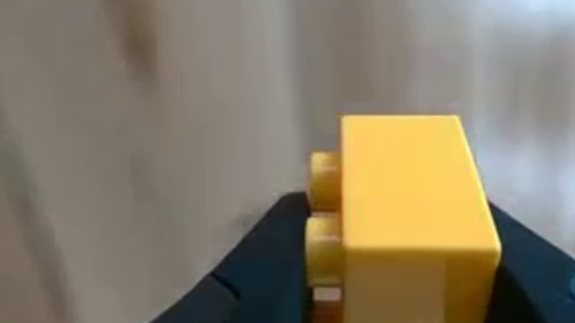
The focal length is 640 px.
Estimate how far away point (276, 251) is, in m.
0.081
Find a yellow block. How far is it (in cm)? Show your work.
Location: (419, 243)
Edge pixels: (343, 264), (497, 264)
Size in the image = 497 − 343 = 154 px
Actual size ≈ 1.9 cm
Distance from the camera = focal length × actual size ÷ size in the image = 640 × 1.9 ÷ 154 = 7.9 cm
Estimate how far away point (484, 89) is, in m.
0.284
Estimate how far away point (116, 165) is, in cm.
19.4
